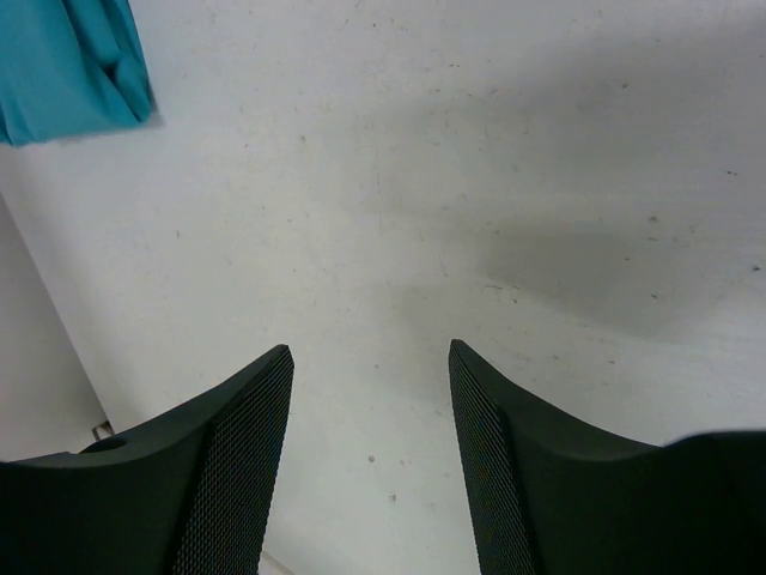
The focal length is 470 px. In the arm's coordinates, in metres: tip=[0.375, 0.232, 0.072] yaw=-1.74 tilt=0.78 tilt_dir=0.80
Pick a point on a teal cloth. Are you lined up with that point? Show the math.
Teal cloth: pixel (73, 68)
Going straight down, the gripper lands at: (454, 295)
Offset right in the picture ≈ -0.207 m
Offset up in the picture ≈ 0.082 m
Picture right, in the arm's axes = (cos(yaw), sin(yaw)) = (cos(-1.74), sin(-1.74)) = (-0.168, -0.986)
Picture up, in the arm's axes = (-sin(yaw), cos(yaw)) = (0.986, -0.168)
Move = offset right × picture right + offset up × picture up = -0.207 × (-0.168, -0.986) + 0.082 × (0.986, -0.168) = (0.116, 0.190) m
New position = tip + move = (0.375, 0.232) + (0.116, 0.190) = (0.491, 0.422) m
Length of the move = √(0.116² + 0.190²) = 0.223 m
Lined up (within 0.02 m)? 0.223 ≥ 0.02, so no
